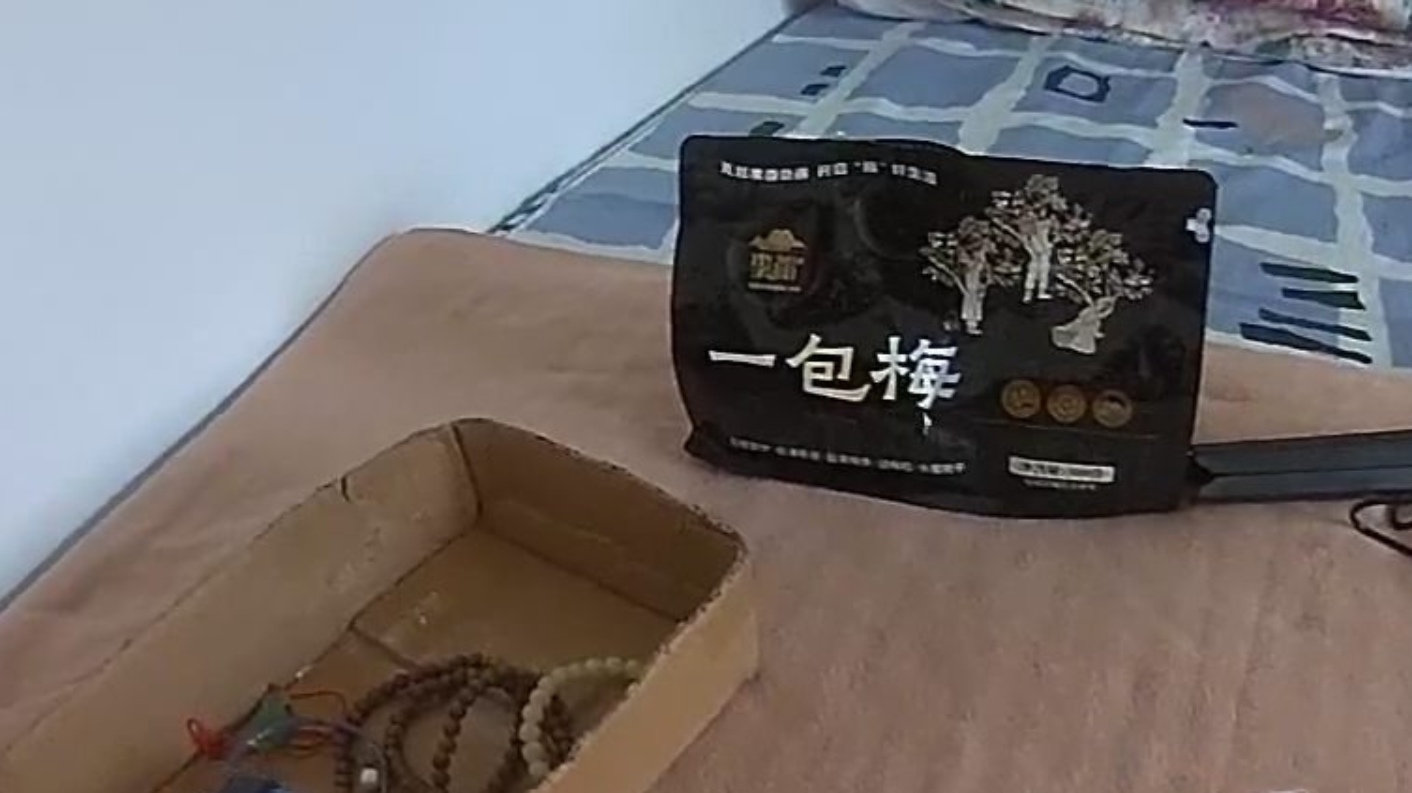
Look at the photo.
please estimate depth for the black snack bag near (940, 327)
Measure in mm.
499 mm from the camera.
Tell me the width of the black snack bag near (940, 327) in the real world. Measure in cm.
My estimate is 15.8 cm.
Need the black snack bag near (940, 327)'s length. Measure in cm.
That's around 23.4 cm.
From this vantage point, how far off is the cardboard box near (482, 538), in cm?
Close to 50.7 cm.
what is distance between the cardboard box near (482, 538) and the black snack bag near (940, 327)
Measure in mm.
223 mm
